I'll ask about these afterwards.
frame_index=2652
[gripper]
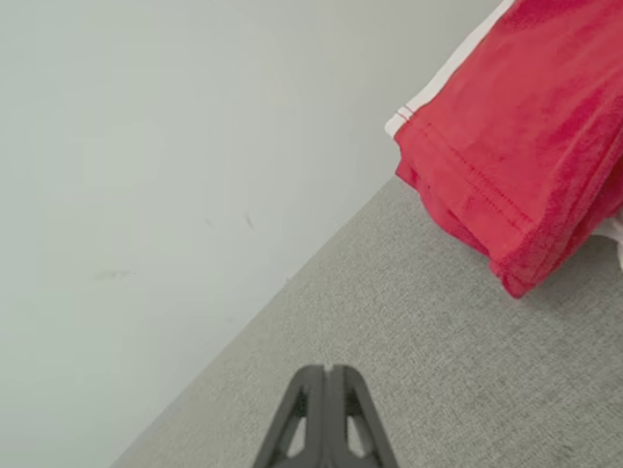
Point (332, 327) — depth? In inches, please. 12.6 inches
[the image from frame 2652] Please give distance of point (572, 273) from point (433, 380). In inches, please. 2.7 inches
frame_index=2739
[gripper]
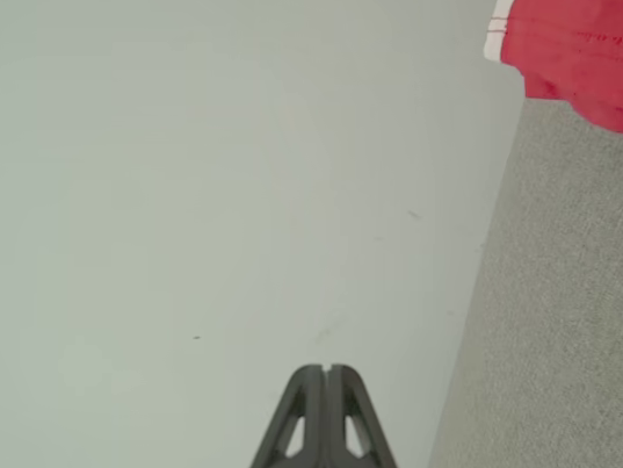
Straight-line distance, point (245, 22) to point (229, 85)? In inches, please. 2.2 inches
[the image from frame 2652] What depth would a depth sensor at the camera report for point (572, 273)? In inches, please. 8.3 inches
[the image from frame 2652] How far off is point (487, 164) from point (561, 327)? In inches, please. 2.5 inches
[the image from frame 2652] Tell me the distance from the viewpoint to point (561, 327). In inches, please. 7.8 inches
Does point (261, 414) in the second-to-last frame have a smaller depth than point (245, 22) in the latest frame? Yes
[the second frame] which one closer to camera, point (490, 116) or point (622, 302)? Point (622, 302)
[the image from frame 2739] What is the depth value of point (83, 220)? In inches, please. 21.7 inches
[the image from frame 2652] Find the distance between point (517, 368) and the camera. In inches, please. 7.8 inches
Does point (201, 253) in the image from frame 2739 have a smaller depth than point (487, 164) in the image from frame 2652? No
